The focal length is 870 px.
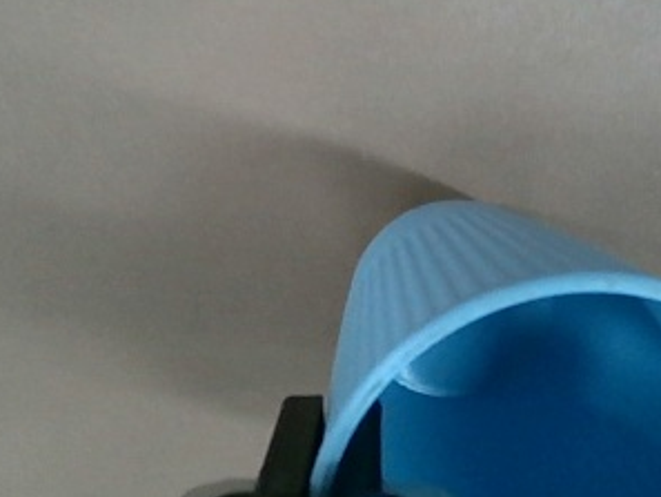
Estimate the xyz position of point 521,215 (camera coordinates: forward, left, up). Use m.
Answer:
(0.230, -0.052, 0.009)

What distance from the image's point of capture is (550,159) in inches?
8.89

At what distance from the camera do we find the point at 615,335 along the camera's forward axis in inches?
8.50

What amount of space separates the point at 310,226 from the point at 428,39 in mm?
58

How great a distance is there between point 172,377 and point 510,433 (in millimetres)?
92

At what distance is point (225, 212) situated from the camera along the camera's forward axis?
228 millimetres

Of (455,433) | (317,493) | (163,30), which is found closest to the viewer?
(317,493)

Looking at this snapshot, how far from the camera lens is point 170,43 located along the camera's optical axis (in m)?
0.213

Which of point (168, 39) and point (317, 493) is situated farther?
point (168, 39)

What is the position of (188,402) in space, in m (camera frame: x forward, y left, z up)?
(0.246, 0.039, -0.042)

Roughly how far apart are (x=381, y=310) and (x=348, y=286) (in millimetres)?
81

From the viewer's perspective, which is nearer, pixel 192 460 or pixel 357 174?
pixel 357 174

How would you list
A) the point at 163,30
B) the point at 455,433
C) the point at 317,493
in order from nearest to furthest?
the point at 317,493 < the point at 163,30 < the point at 455,433

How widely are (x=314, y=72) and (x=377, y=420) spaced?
0.097 meters

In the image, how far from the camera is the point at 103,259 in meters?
0.232

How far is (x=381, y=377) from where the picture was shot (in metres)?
0.126

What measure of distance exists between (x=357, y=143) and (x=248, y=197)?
3.2 cm

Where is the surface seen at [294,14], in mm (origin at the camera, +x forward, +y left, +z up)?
(212, 9, 58)

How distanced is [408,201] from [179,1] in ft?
0.255

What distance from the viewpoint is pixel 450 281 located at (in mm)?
145

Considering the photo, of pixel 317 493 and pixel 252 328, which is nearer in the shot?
pixel 317 493

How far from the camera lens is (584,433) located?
210 mm

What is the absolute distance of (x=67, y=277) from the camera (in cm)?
23.3
